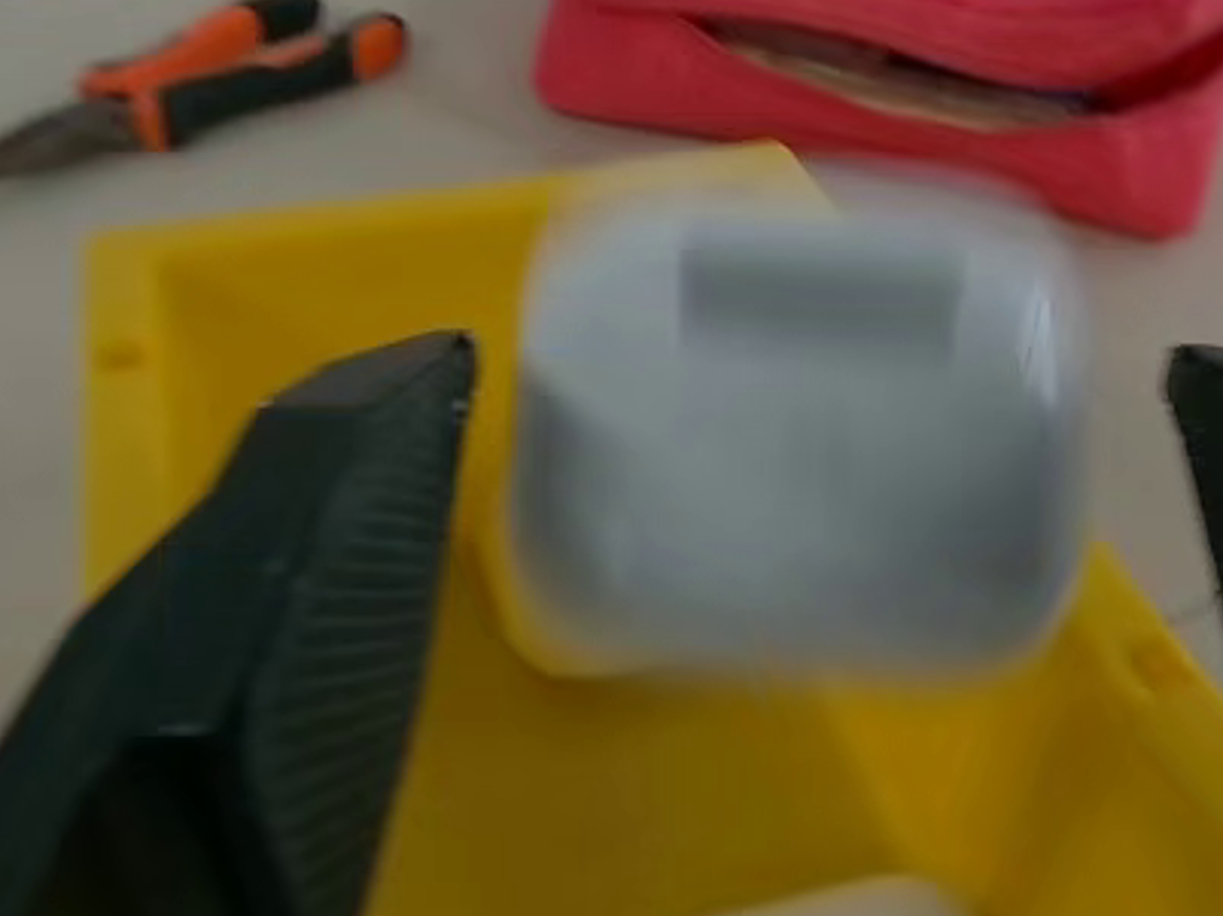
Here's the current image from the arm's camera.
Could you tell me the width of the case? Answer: 45 mm
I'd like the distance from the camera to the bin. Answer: 202 mm
